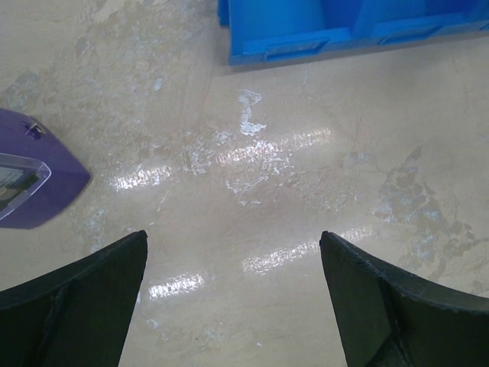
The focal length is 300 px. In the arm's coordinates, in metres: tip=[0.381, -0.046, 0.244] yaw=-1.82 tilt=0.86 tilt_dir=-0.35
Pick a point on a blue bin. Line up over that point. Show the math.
Blue bin: at (270, 30)
Spot straight below the gripper: (218, 207)
Offset right in the image ≈ 0.062 m
Offset up in the image ≈ 0.225 m
Image right, in the arm's axes = (cos(yaw), sin(yaw)) = (cos(-1.82), sin(-1.82)) = (-0.247, -0.969)
Image up, in the arm's axes = (-sin(yaw), cos(yaw)) = (0.969, -0.247)
Move = offset right × image right + offset up × image up = 0.062 × (-0.247, -0.969) + 0.225 × (0.969, -0.247) = (0.203, -0.116) m
Target = tip + move = (0.381, -0.046) + (0.203, -0.116) = (0.584, -0.162) m
Distance to move = √(0.203² + (-0.116)²) = 0.234 m
Lined up before moving (within 0.02 m)? 0.234 ≥ 0.02, so no
